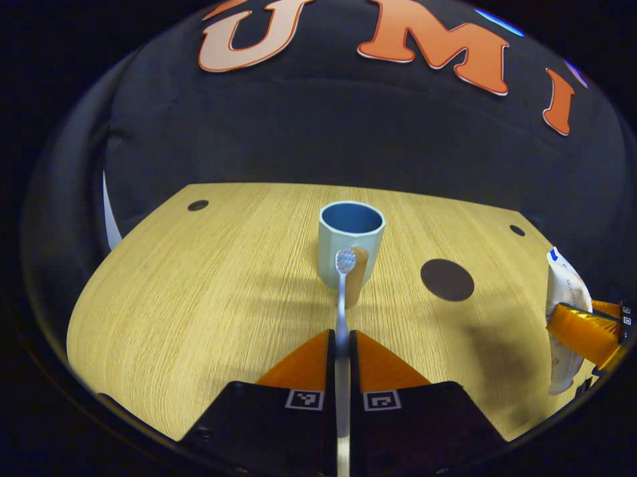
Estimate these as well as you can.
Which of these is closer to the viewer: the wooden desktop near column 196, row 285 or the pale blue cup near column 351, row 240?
the pale blue cup
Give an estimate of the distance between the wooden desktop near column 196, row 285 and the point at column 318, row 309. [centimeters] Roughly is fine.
19 centimeters
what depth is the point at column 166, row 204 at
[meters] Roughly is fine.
0.50 meters
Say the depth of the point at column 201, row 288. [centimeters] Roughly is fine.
27 centimeters
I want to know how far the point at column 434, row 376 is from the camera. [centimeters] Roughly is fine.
16 centimeters
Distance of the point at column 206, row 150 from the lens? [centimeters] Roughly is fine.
50 centimeters
